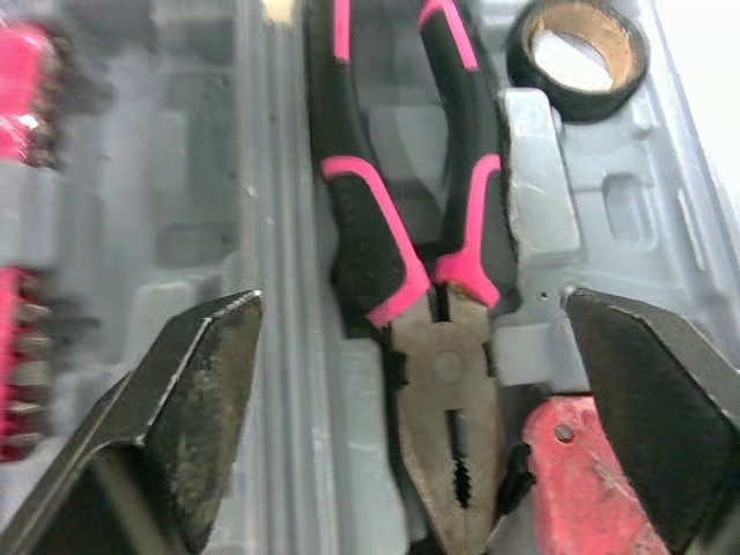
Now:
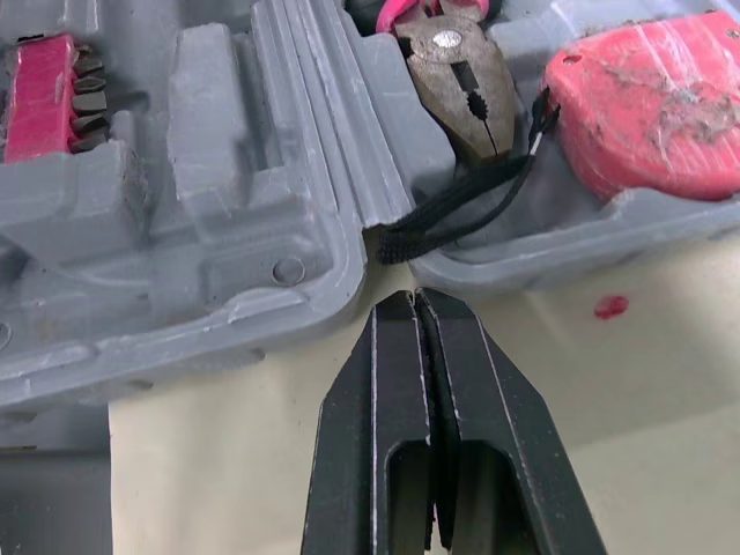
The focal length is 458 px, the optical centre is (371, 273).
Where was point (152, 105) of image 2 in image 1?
[105, 364]
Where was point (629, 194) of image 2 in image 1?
out of view
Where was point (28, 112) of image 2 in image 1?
out of view
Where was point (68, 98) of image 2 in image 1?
[5, 376]
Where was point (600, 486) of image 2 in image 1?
out of view
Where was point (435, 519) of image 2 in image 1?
out of view
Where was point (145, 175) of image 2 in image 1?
hidden
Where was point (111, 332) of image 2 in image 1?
out of view
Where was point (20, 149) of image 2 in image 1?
out of view
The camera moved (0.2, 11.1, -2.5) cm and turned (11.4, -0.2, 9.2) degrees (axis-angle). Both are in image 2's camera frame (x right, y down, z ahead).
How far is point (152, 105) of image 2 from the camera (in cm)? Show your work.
Same point in image 1: (105, 364)
Lens distortion: small
With the camera's turn undone = (105, 364) rotated by (-11.4, 0.2, -9.2) degrees = (115, 509)
Shift in y = 509 - 105 = 404 px
Pixels from centre = 509 - 273 = 236 px
Depth = (focal length × move down - pixels from centre × move ahead) / shift = (458 × 11.1 - 236 × (-2.5)) / 404 = (5083.8 - (-590)) / 404 = 5673.8 / 404 = 14.0 cm
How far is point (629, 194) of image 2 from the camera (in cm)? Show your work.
Same point in image 1: out of view, so can't triangulate
Depth ≈ 10.5 cm
